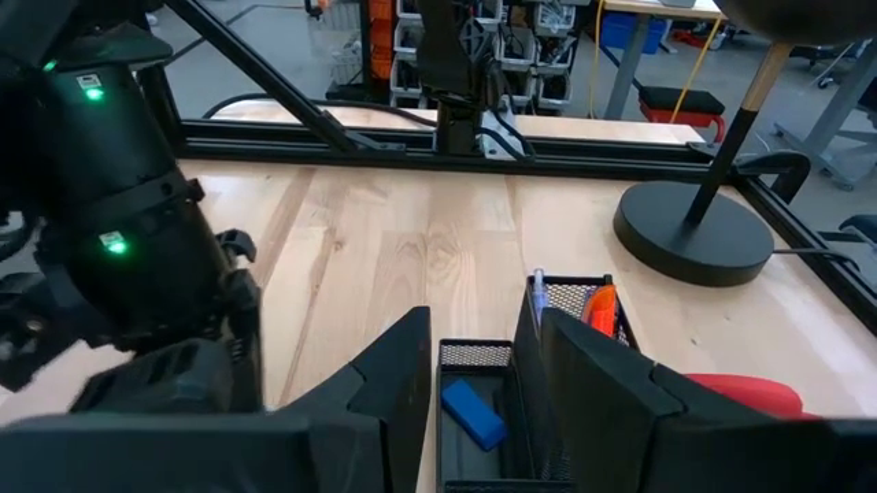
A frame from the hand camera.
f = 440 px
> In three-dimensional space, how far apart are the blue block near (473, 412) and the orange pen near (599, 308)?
11.6 cm
